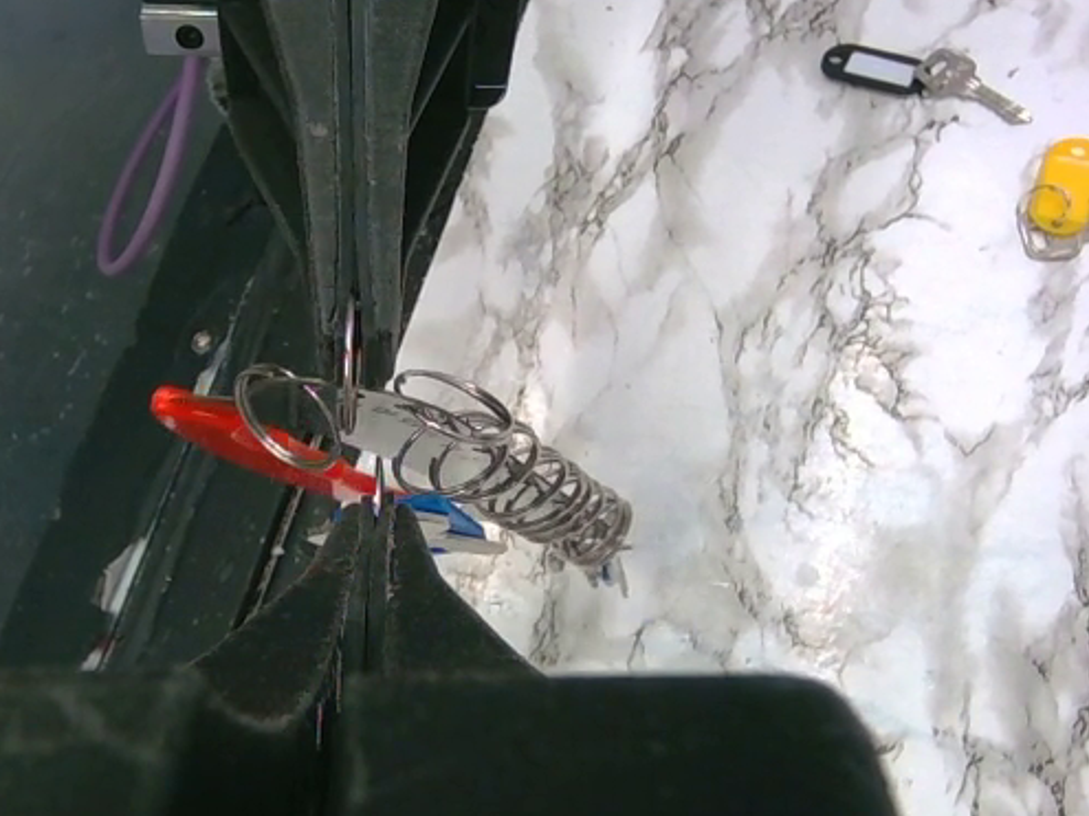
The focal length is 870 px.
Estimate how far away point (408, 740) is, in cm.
3.3
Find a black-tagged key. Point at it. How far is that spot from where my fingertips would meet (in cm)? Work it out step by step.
Where the fingertips would meet: at (381, 526), depth ≈ 14.9 cm
Black-tagged key: at (867, 67), depth ≈ 40.4 cm
Ahead = object depth - fingertip depth = 40.4 - 14.9 = 25.5 cm
Right of the fingertips ≈ 21.9 cm
Down from the fingertips ≈ -18.2 cm
Distance = √(ahead² + right² + down²) = √(25.5² + 21.9² + (-18.2)²) = 38.2 cm
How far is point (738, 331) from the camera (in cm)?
38.5
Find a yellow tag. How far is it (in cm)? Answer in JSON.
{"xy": [1074, 163], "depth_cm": 36.1}
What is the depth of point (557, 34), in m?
0.466
